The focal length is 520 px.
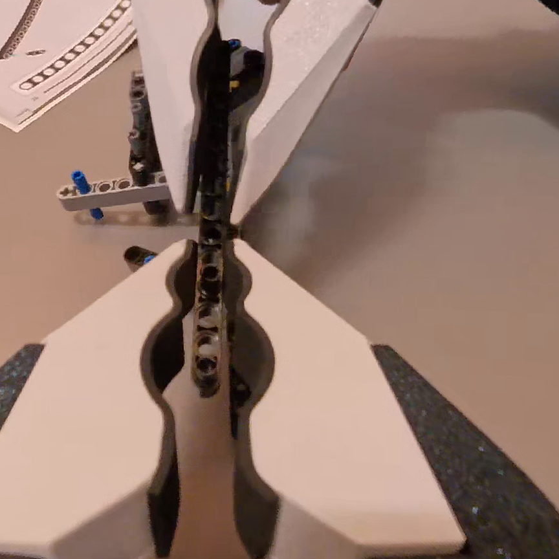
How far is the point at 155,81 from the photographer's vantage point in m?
0.139

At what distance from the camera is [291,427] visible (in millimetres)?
80

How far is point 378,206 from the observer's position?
0.245 metres

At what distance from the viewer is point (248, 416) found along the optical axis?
0.081 m

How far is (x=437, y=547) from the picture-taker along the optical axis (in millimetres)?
66

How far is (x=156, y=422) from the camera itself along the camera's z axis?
0.077 m

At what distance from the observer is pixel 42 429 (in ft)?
0.241

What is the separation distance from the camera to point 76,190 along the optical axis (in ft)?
0.644
